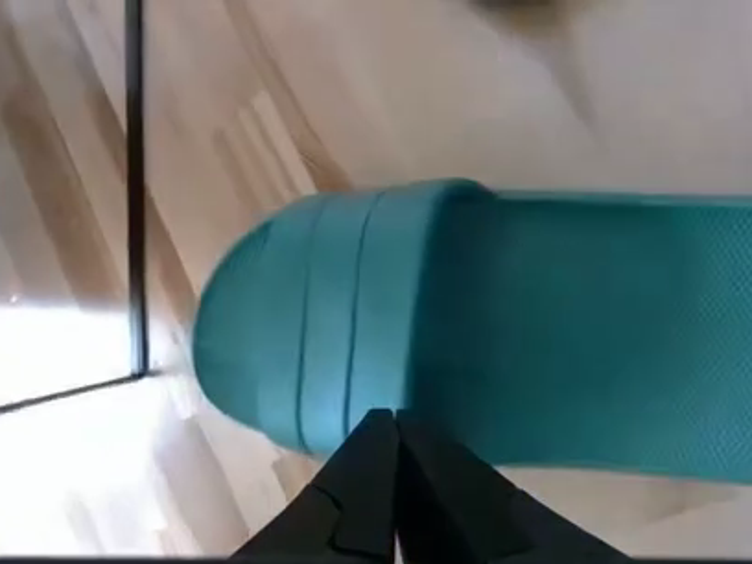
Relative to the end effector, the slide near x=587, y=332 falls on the right.
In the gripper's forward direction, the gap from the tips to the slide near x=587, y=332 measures 6.0 cm.
